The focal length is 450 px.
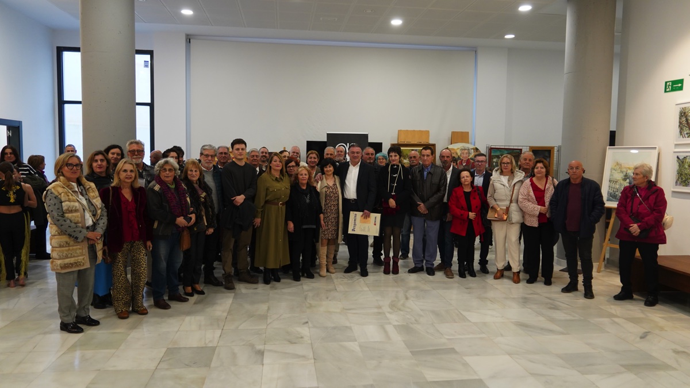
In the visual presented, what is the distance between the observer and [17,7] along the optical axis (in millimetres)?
8875

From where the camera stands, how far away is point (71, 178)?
3.84 m

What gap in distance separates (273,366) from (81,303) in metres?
2.00

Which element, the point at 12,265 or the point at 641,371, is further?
the point at 12,265

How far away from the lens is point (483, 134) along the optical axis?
37.7 feet

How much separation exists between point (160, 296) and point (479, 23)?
7865mm

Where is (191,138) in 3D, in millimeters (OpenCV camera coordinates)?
(-3633, -1322, 10742)

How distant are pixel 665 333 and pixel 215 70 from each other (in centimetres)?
986

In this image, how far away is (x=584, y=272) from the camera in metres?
5.28

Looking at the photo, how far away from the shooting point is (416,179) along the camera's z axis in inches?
241

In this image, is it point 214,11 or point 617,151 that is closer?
point 617,151

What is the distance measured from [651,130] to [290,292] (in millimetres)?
5351

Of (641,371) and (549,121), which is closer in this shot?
(641,371)

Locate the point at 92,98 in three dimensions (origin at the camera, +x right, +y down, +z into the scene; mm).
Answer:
(-3083, -1171, 5527)

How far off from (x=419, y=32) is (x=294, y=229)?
6.26 m

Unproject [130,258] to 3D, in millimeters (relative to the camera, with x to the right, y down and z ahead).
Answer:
(-2018, 611, 4258)

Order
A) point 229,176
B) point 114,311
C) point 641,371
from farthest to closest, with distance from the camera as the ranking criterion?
point 229,176 → point 114,311 → point 641,371

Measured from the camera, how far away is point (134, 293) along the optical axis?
4.36m

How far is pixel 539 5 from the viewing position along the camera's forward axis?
7.91m

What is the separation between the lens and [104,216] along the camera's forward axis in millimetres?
4000

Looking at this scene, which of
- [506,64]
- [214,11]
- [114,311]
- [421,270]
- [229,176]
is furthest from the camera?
[506,64]

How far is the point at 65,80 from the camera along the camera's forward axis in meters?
10.8

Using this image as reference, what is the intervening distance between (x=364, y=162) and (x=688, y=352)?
3.83 m
